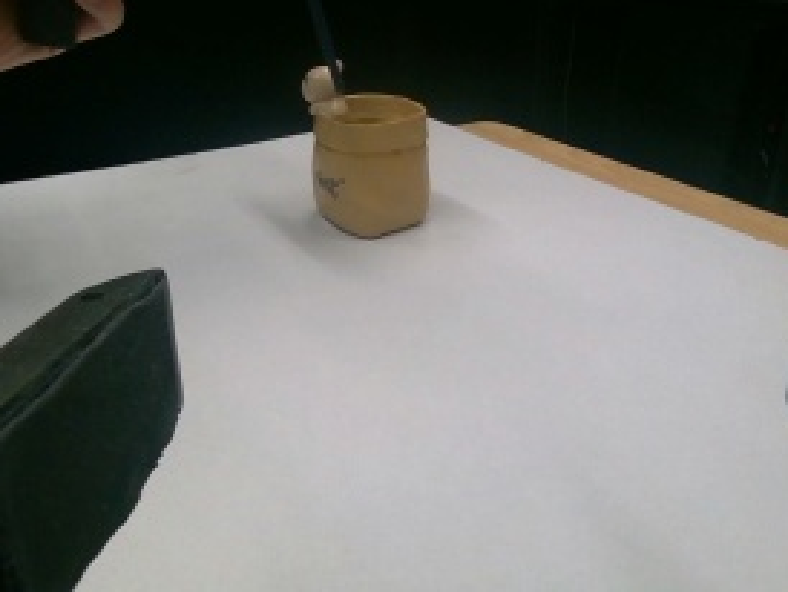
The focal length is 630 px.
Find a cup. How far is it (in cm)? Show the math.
Location: (369, 162)
Edges: (314, 166), (427, 166)
Apparent span = 427 − 314 = 113 px
Real span ≈ 7.3 cm
Distance from the camera = focal length × real span / apparent span = 630 × 7.3 / 113 = 40.7 cm
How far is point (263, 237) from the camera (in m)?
0.41
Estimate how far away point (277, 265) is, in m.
0.38
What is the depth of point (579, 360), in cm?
29.1
